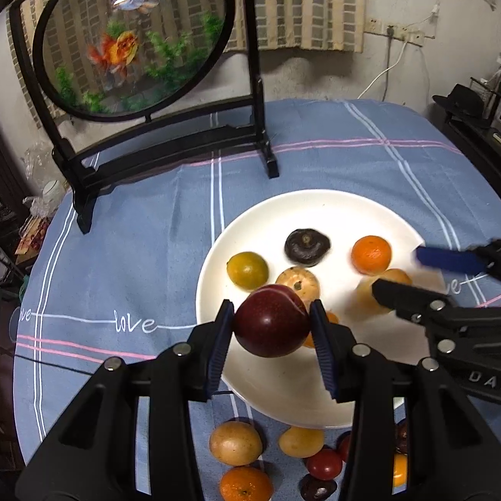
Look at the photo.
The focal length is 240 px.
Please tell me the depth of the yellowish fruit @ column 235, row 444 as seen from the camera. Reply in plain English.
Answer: In camera coordinates, the yellowish fruit @ column 235, row 444 has a depth of 13.9 cm.
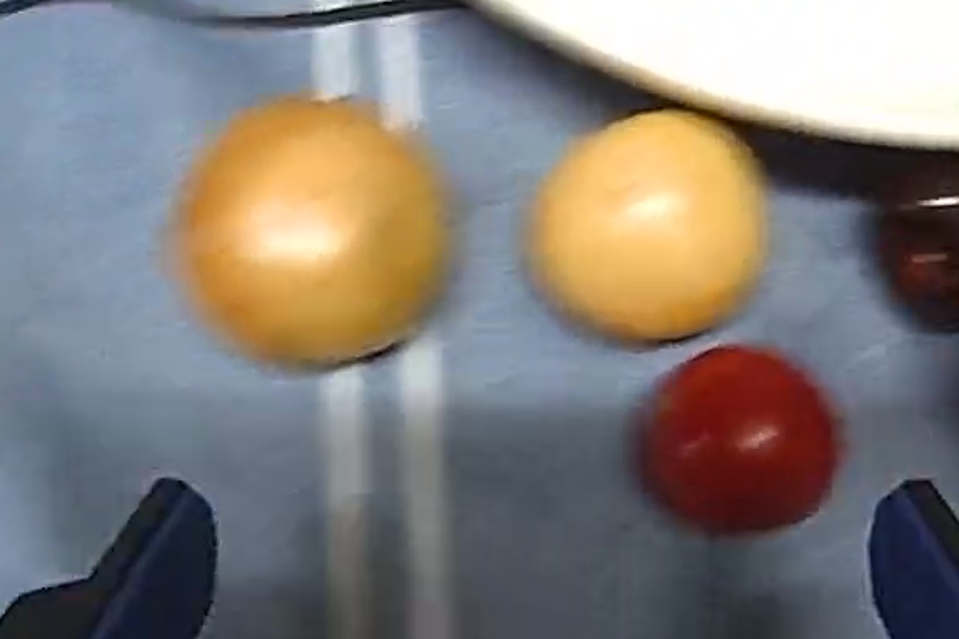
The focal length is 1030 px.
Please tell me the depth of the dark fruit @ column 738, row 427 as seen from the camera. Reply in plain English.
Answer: In camera coordinates, the dark fruit @ column 738, row 427 has a depth of 15.2 cm.
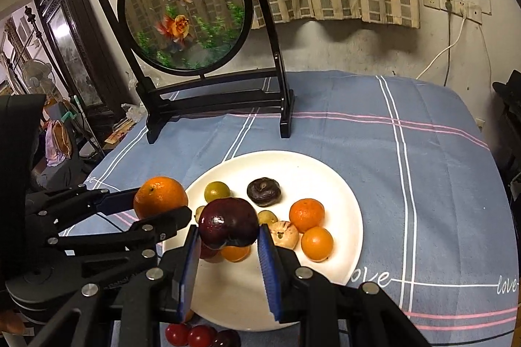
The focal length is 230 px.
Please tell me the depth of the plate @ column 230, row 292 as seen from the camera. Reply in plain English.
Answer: In camera coordinates, the plate @ column 230, row 292 has a depth of 24.1 cm.
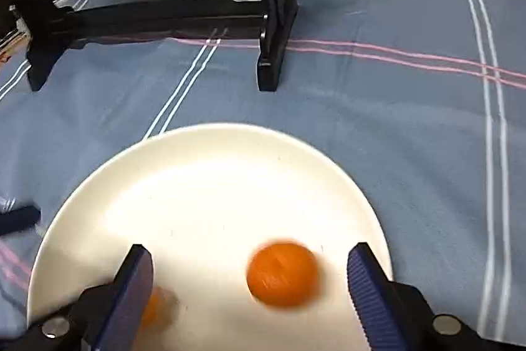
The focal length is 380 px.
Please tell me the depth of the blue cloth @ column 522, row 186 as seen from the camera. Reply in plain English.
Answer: In camera coordinates, the blue cloth @ column 522, row 186 has a depth of 23.7 cm.
